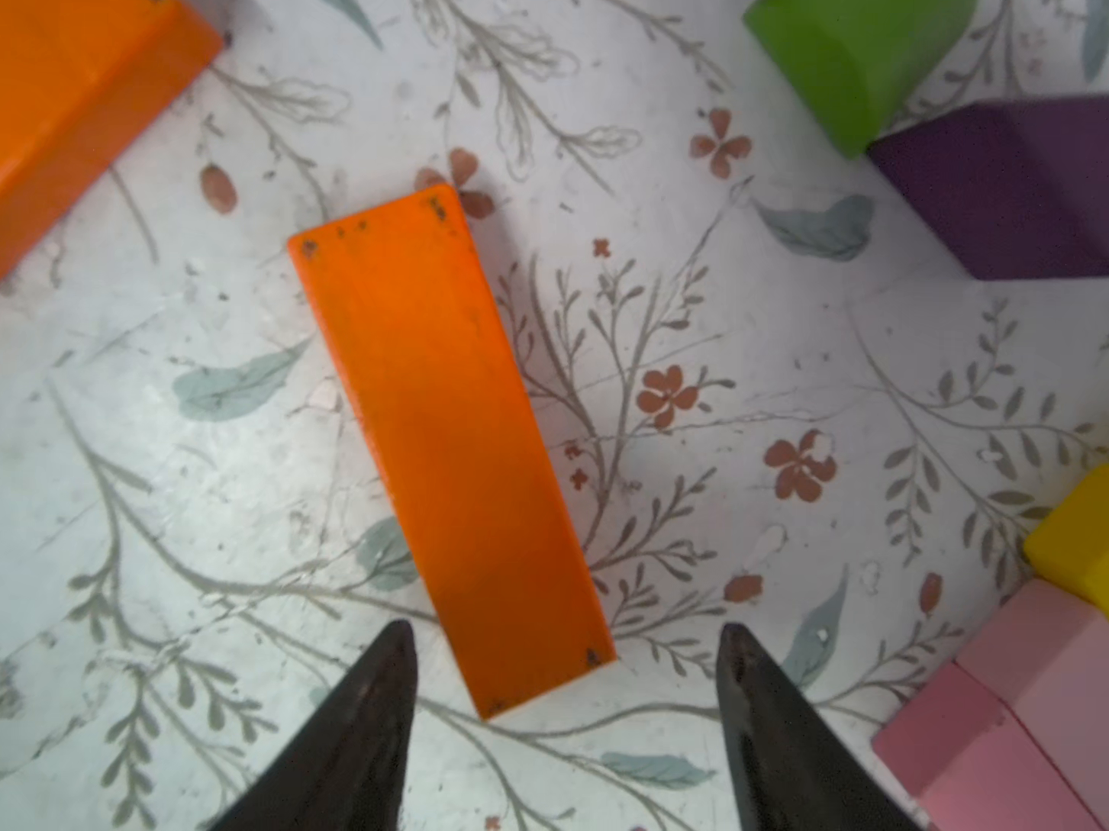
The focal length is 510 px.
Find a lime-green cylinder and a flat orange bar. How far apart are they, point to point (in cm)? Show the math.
Lime-green cylinder: at (864, 19), depth: about 8.9 cm
Flat orange bar: at (452, 446), depth: about 9.0 cm
Gap in the image plane: about 10.0 cm
Depth gap = 9.0 - 8.9 = 0.1 cm
Total distance = sqrt(gap in the image plane^2 + depth gap^2) = sqrt(10.0^2 + 0.1^2) = 10.0 cm
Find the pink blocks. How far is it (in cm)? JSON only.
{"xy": [1038, 727], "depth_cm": 11.6}
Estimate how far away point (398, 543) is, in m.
0.106
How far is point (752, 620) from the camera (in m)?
0.120
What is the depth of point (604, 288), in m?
0.105
